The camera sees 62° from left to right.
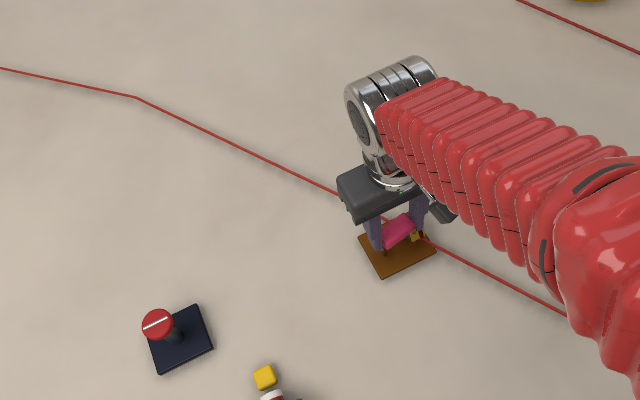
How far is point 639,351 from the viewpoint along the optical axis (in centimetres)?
22.6

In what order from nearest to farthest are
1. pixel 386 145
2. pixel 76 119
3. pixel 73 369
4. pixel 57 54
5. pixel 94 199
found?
pixel 386 145 → pixel 73 369 → pixel 94 199 → pixel 76 119 → pixel 57 54

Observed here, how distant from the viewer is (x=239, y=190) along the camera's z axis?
0.95 m

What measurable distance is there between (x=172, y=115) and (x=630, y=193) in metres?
0.91

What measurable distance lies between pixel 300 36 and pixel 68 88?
49.6 centimetres

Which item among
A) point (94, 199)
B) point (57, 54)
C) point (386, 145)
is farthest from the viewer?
point (57, 54)

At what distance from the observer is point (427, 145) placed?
36.8cm

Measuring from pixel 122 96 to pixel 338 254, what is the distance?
56.9 centimetres

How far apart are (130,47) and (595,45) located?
935mm

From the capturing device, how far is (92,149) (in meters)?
1.03

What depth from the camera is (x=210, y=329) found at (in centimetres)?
83.6

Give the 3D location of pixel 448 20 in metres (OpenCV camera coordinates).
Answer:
(0.258, -0.360, 1.075)

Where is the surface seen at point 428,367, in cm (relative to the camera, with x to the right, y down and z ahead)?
(15.6, 24.1, 76.9)

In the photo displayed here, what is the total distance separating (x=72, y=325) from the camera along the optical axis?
867 mm

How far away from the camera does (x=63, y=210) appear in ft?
3.20

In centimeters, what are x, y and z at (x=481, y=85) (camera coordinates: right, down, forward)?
(29.9, -21.2, 99.0)

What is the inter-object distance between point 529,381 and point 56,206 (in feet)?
2.77

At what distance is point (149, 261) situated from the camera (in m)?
0.90

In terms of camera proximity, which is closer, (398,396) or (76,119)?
(398,396)

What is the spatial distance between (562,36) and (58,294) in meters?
1.02

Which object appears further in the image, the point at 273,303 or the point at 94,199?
the point at 94,199

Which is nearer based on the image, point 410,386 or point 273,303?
point 410,386

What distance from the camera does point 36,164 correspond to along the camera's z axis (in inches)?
40.66
